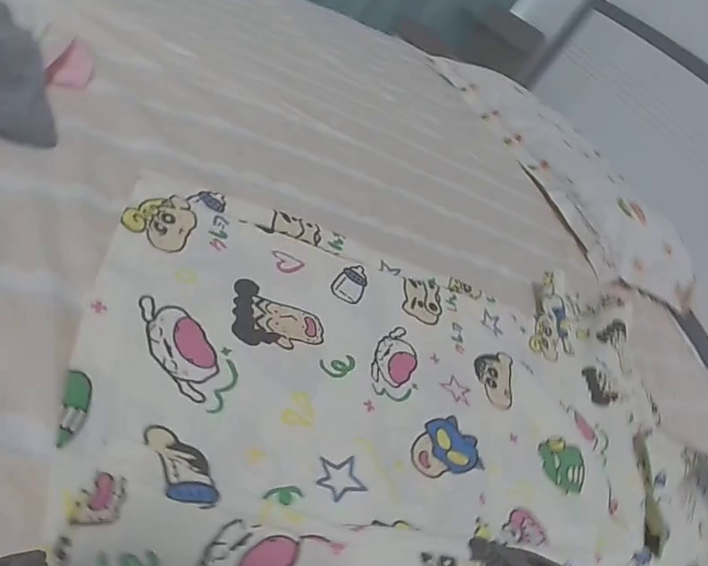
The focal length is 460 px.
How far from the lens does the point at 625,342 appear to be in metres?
0.482

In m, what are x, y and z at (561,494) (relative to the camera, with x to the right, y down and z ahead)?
(0.157, 0.149, 0.310)

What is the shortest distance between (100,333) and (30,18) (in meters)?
0.322

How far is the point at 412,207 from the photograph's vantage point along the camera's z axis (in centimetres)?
48.2

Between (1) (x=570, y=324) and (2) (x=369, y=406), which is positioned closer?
(2) (x=369, y=406)

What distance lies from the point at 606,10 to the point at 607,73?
23.7 centimetres

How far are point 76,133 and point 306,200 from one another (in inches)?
7.20

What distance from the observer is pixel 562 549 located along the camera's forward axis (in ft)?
0.873

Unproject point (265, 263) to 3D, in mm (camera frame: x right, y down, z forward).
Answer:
(-55, -13, 289)

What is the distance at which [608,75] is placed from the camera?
1.205m

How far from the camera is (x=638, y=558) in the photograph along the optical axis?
291 millimetres

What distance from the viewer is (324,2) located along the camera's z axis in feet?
4.630

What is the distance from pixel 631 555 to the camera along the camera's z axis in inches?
11.46

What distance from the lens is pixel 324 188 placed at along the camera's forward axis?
0.407 metres

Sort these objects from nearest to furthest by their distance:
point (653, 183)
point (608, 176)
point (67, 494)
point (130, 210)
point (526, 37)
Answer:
1. point (67, 494)
2. point (130, 210)
3. point (608, 176)
4. point (653, 183)
5. point (526, 37)

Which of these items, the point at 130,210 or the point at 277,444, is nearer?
the point at 277,444

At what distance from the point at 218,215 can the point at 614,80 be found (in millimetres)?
1320

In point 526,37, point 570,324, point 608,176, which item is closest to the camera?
point 570,324

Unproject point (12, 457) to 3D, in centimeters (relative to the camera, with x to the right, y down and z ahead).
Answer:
(-12.8, 6.5, 13.7)

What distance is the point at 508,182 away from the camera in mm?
766

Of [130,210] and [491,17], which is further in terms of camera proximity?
[491,17]

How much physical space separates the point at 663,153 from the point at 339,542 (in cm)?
123.9

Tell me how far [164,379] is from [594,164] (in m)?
0.974
